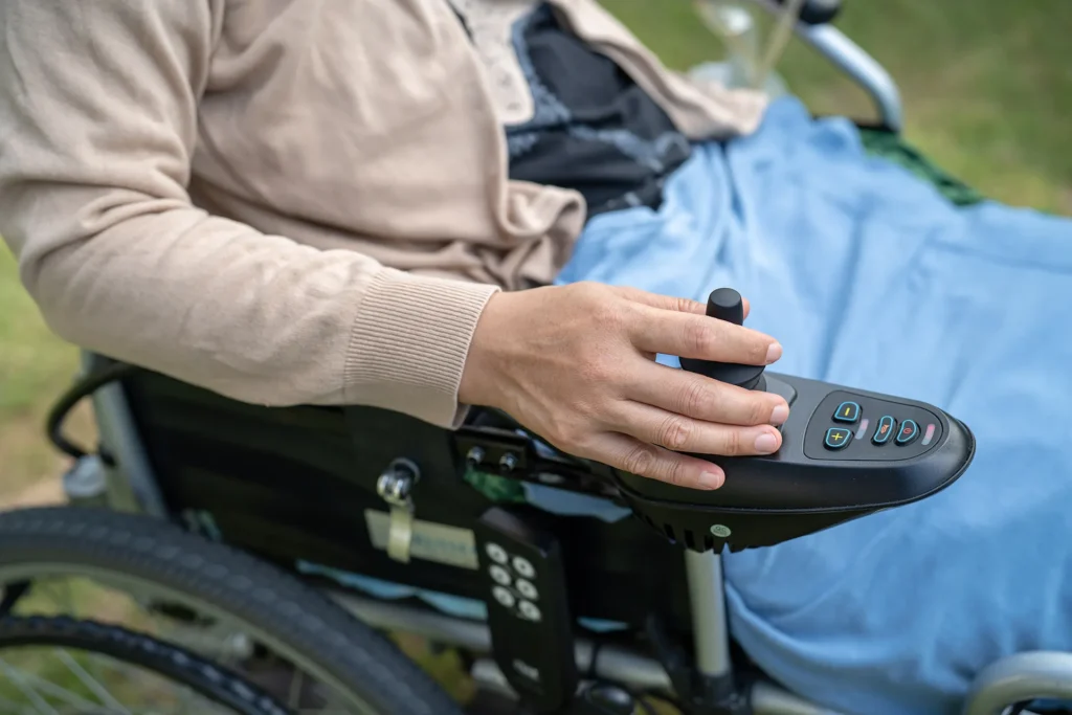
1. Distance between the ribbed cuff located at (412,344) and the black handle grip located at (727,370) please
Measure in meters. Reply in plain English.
The segment joining the ribbed cuff located at (412,344) and the black handle grip located at (727,370) has a length of 0.176 m.
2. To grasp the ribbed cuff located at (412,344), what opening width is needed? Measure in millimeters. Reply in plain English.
A grasp on the ribbed cuff located at (412,344) requires a jaw opening of about 77 mm.
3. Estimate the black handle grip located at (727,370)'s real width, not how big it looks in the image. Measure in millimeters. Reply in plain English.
The true width of the black handle grip located at (727,370) is 43 mm.
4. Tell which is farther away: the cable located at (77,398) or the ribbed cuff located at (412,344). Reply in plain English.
Checking the cable located at (77,398) against the ribbed cuff located at (412,344), the farther from the camera turns out to be the cable.
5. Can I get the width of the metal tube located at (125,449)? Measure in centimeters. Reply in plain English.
The physical width of the metal tube located at (125,449) comes out to 2.0 cm.
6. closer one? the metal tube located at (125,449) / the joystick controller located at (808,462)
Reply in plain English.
The nearer to the camera, of the metal tube located at (125,449) and the joystick controller located at (808,462), is the joystick controller.
